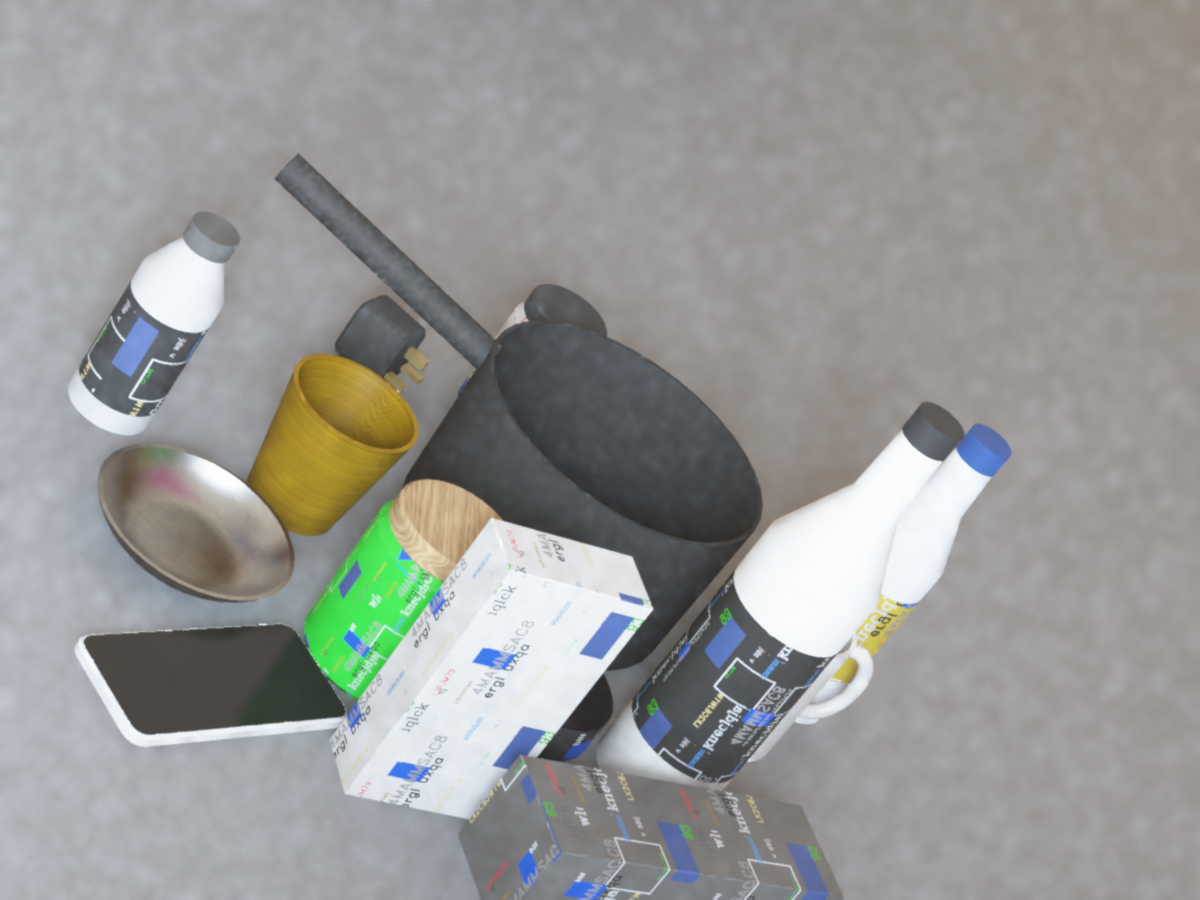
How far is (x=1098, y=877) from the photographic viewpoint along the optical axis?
1.886 meters

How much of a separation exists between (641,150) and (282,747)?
973mm

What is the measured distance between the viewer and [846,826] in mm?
1760

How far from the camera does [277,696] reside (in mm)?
1526

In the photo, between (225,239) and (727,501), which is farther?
(727,501)

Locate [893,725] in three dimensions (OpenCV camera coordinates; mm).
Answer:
(198, 186, 1886)

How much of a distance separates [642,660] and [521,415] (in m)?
0.187

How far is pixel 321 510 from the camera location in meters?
1.654

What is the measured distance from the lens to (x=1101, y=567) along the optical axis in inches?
88.75

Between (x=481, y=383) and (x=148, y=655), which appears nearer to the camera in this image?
(x=148, y=655)

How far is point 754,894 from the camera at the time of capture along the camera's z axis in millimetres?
1543

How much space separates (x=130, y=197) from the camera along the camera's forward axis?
1.848 m

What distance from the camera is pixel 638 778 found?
5.079 ft

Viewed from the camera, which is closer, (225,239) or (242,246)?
(225,239)

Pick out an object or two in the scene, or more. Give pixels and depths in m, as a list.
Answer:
- box (637,840): 1.504 m

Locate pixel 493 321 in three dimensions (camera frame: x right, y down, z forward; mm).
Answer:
(-76, -92, 1998)

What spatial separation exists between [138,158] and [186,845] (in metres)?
0.633

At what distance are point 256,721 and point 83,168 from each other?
0.501 m
